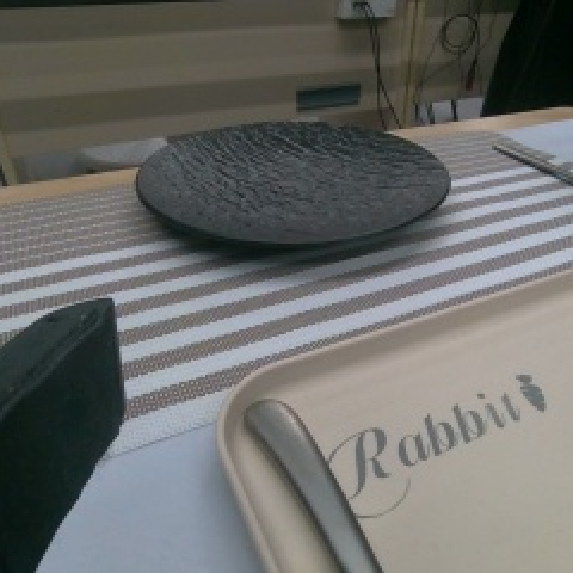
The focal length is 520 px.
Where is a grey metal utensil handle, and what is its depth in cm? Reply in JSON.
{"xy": [275, 426], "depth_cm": 18.6}
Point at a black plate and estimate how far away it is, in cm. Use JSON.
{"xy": [285, 185], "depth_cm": 36.4}
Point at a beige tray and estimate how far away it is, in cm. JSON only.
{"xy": [538, 497], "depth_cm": 17.0}
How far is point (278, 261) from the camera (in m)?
0.294
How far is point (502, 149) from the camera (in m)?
0.454
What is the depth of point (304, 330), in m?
0.243
